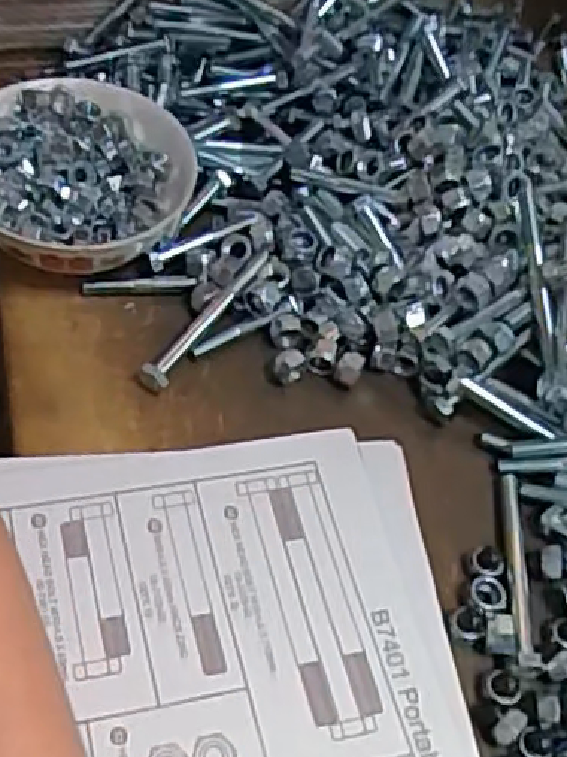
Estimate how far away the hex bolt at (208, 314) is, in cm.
49.9
